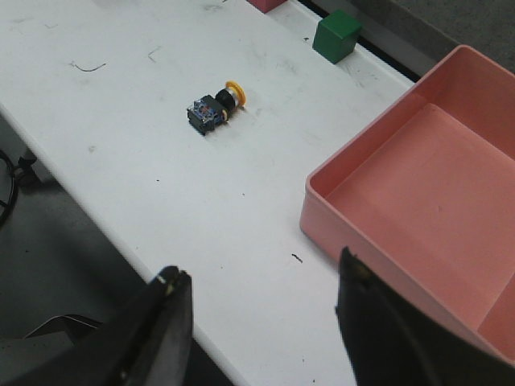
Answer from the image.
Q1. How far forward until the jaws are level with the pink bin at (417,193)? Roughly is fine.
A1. 37 centimeters.

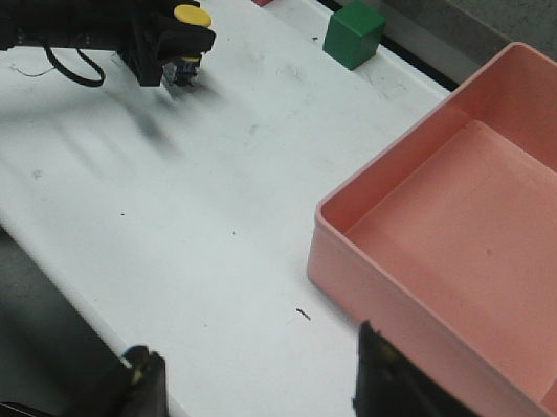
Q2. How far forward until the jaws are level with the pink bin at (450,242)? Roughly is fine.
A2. 37 centimeters.

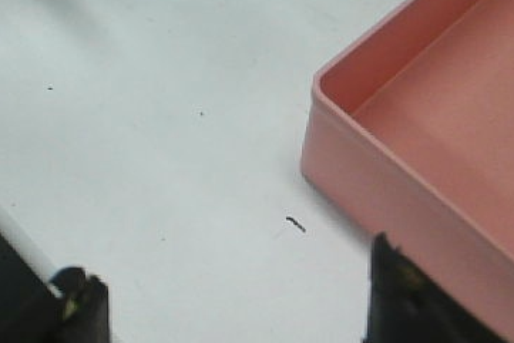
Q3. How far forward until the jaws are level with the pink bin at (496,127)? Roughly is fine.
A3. 37 centimeters.

